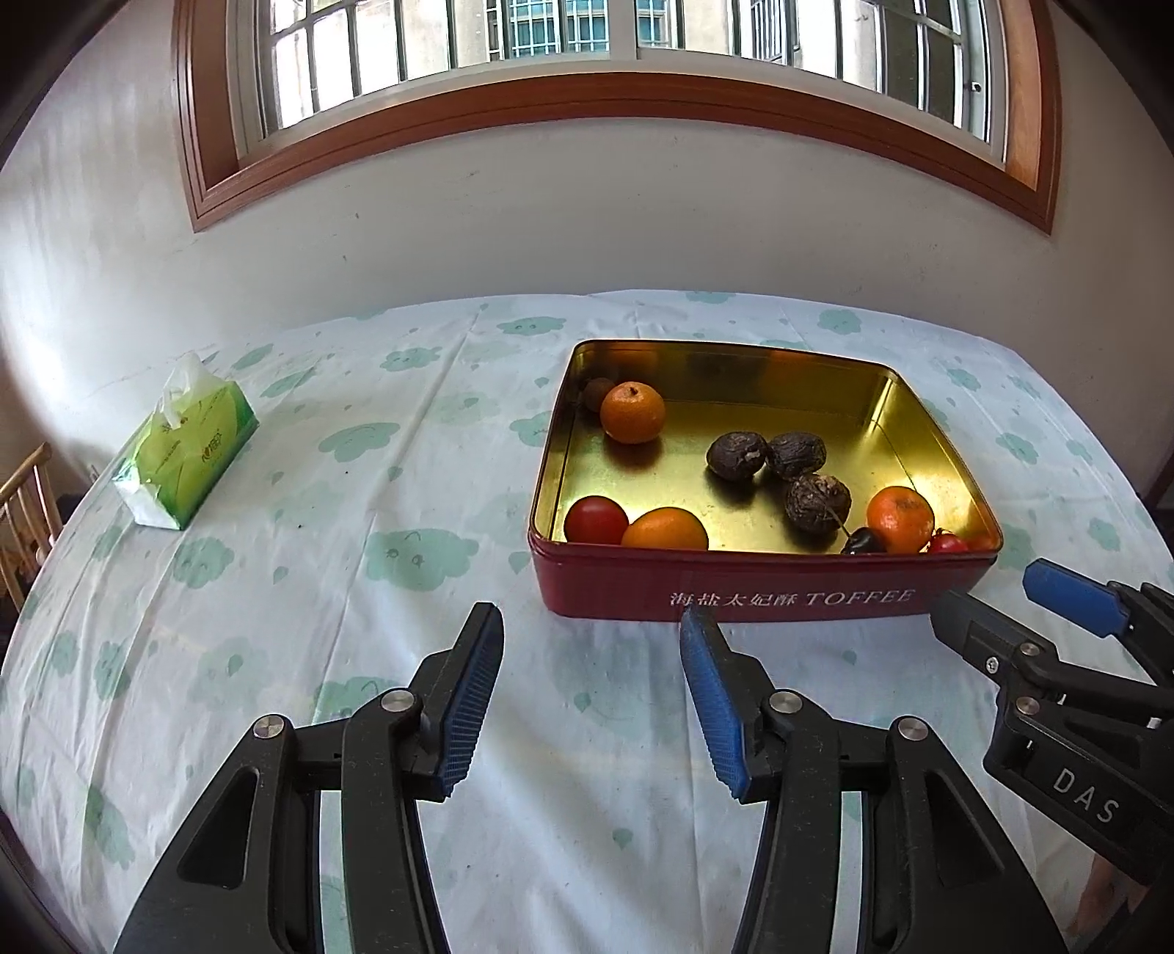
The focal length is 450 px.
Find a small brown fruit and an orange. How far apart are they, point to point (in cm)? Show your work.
Small brown fruit: pixel (735, 455), depth: about 24.8 cm
Orange: pixel (633, 409), depth: about 26.9 cm
Difference in the image plane: about 6.4 cm
Depth difference = 26.9 - 24.8 = 2.1 cm
Total distance = sqrt(difference in the image plane^2 + depth difference^2) = sqrt(6.4^2 + 2.1^2) = 6.7 cm
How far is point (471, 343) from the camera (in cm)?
40.9
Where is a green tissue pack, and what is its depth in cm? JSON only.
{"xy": [210, 425], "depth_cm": 27.4}
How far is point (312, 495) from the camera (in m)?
0.27
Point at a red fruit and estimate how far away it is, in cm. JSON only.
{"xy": [593, 518], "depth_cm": 21.1}
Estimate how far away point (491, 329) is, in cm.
42.7
